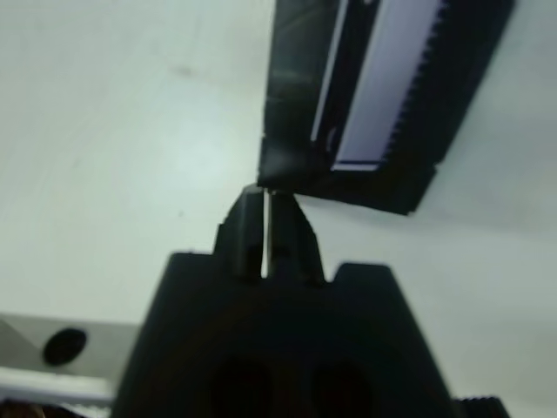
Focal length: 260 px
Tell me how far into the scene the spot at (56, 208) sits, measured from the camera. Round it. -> about 6 inches
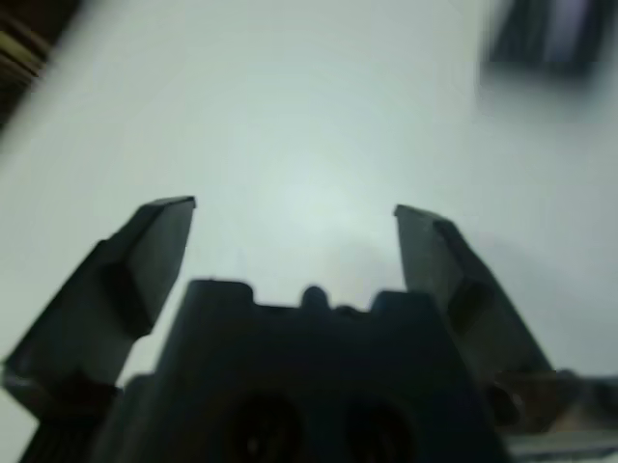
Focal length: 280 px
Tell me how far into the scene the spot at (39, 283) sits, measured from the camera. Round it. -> about 10 inches
